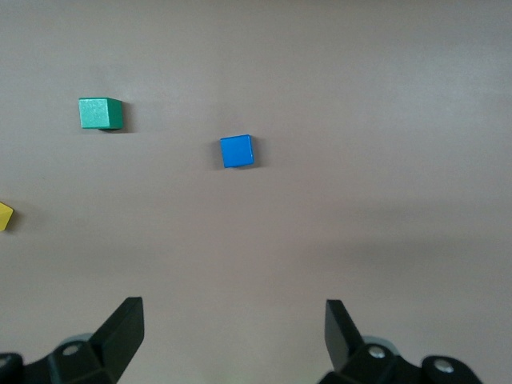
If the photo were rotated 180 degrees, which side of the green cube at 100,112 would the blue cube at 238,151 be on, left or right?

left

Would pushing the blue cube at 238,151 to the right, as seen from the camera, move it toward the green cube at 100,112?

no

